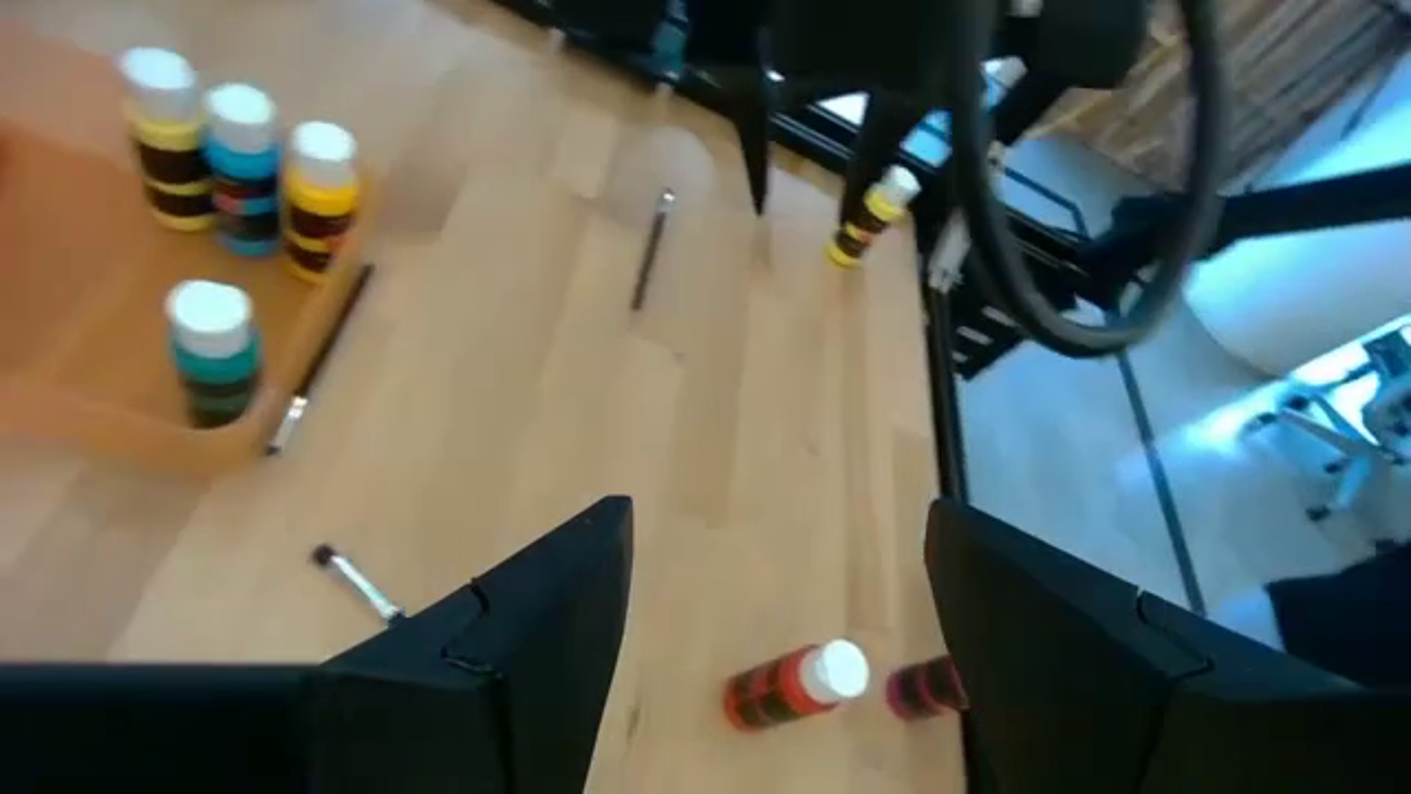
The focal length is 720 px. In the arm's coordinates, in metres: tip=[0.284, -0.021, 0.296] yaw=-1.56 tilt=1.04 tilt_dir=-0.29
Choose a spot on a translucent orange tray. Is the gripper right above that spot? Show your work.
Translucent orange tray: at (95, 263)
Spot straight below the gripper: (440, 785)
Gap right in the image ≈ -0.230 m
Gap up in the image ≈ 0.230 m
Image right, in the arm's axes = (cos(yaw), sin(yaw)) = (cos(-1.56), sin(-1.56)) = (0.011, -1.000)
Image up, in the arm's axes = (-sin(yaw), cos(yaw)) = (1.000, 0.011)
Move = gap right × image right + gap up × image up = -0.230 × (0.011, -1.000) + 0.230 × (1.000, 0.011) = (0.227, 0.233) m
Goal = tip + move = (0.284, -0.021) + (0.227, 0.233) = (0.511, 0.212) m
Distance to move = √(0.227² + 0.233²) = 0.325 m
Lined up (within 0.02 m)? 0.325 ≥ 0.02, so no
